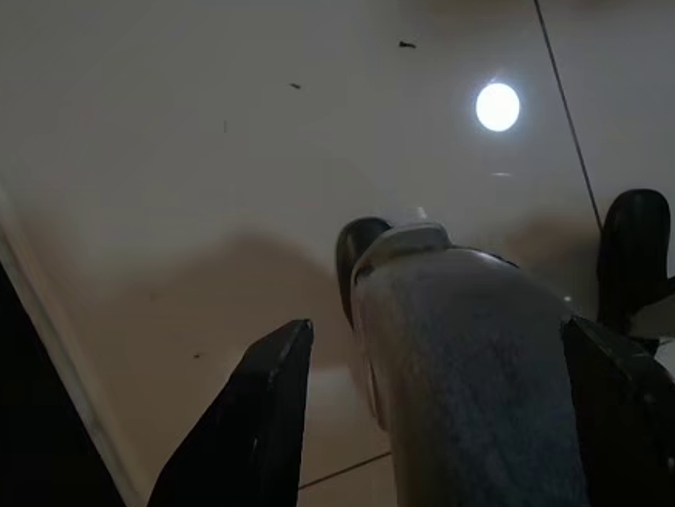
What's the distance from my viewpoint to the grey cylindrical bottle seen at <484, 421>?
12.5 cm

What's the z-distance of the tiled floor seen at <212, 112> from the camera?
60.9 cm

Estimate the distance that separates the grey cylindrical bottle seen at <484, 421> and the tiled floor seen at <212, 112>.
53.2 cm

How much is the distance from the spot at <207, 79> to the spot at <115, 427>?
35.2 cm

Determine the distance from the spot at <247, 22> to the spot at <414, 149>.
19.3 cm

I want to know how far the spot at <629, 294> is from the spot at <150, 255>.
47.9 cm

